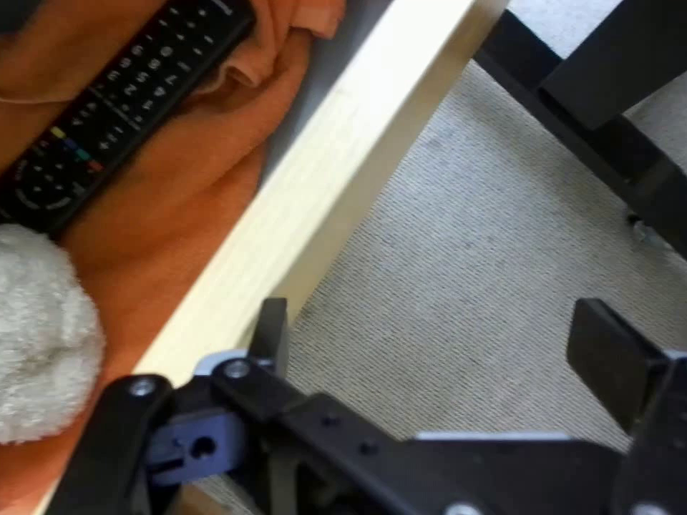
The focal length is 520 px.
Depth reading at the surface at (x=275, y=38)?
327mm

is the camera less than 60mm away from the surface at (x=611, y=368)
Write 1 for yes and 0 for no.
0

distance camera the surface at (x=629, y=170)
892mm

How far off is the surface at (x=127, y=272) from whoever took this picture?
314mm

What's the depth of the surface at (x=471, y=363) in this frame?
936mm

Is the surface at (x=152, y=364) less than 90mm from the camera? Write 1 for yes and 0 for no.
0

